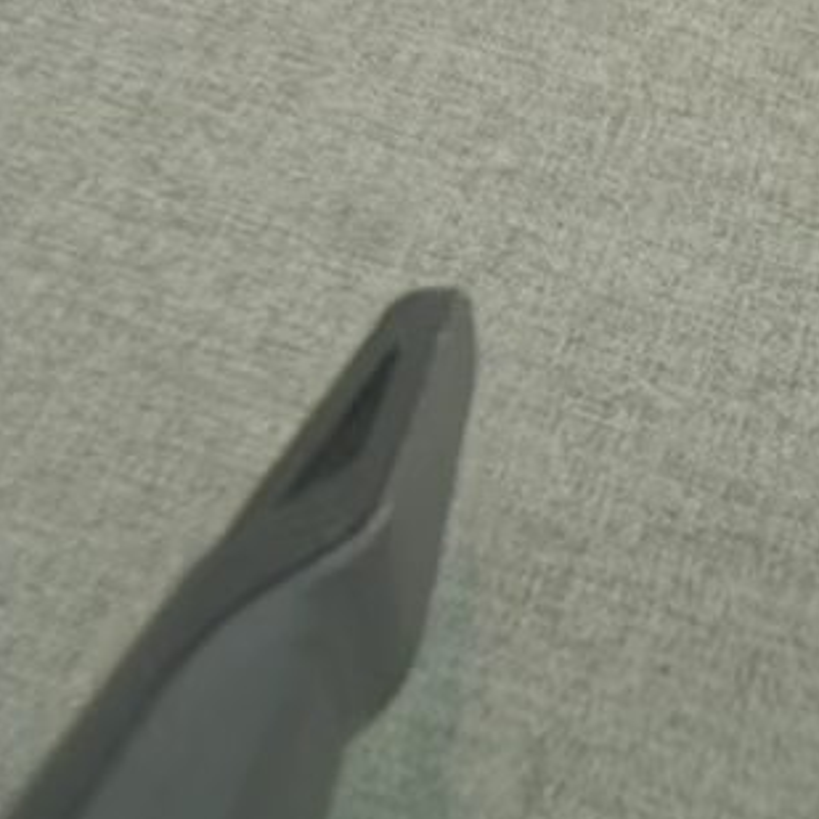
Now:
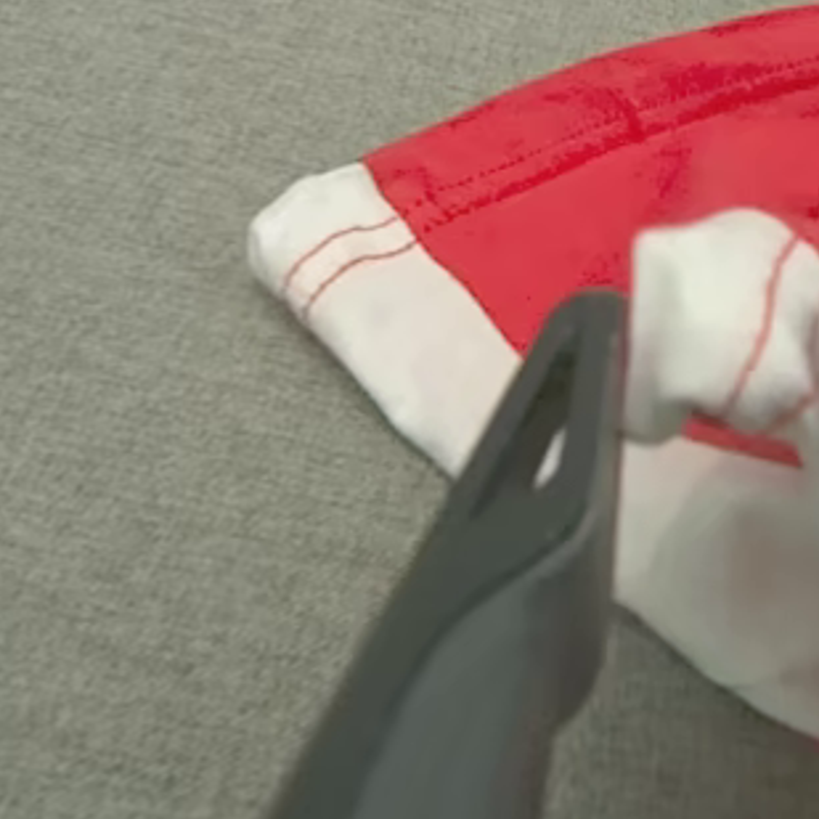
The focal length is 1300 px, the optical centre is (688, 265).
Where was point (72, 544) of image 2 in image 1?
[745, 43]
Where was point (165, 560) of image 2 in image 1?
out of view
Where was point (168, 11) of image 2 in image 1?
out of view
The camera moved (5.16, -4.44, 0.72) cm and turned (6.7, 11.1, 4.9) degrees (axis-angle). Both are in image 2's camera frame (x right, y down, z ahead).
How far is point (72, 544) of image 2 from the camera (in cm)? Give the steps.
Same point in image 1: (745, 43)
Lens distortion: small
Without the rotation = (745, 43) rotated by (-6.7, -11.1, -4.9) degrees = (480, 202)
Shift in x = 480 − 72 = 408 px
Pixels from centre = 480 − 688 = -208 px
Depth = (focal length × move right − pixels from centre × move ahead) / shift = (1300 × 5.16 − (-208) × 0.72) / 408 = (6708 − (-149.76)) / 408 = 6857.76 / 408 = 16.8 cm
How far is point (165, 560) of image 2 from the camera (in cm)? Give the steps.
Same point in image 1: out of view, so can't triangulate
Estimated depth ≈ 16.8 cm
